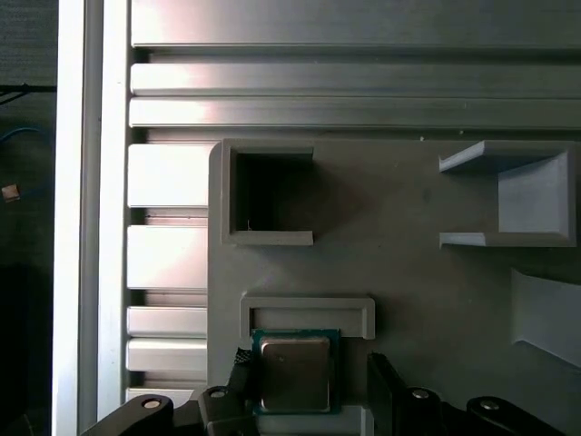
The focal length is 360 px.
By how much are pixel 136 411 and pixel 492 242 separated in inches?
5.04

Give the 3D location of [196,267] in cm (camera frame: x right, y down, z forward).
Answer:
(-4.6, 2.2, 17.7)

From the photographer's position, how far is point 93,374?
17.8cm

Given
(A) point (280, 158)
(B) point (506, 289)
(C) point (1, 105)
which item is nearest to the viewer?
(A) point (280, 158)

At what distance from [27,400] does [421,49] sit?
1.336 metres

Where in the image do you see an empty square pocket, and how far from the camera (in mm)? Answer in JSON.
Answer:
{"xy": [270, 194], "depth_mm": 169}

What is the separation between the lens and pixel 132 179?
178 mm

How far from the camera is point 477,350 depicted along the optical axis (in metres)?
0.166

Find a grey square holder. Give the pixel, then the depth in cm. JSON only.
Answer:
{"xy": [309, 308], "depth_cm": 15.7}

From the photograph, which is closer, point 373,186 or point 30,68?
point 373,186

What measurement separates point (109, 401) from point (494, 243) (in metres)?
0.189

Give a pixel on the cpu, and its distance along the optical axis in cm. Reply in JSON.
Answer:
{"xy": [295, 371], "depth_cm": 15.3}

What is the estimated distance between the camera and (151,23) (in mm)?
178

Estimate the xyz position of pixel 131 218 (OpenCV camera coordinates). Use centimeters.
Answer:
(-8.1, -0.2, 18.1)

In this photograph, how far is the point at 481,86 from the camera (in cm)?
17.5

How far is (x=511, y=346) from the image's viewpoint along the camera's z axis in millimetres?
166

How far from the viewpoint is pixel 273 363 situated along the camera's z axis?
153 mm

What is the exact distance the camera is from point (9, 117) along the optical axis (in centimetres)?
106.8

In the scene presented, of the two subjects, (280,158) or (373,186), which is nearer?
(280,158)
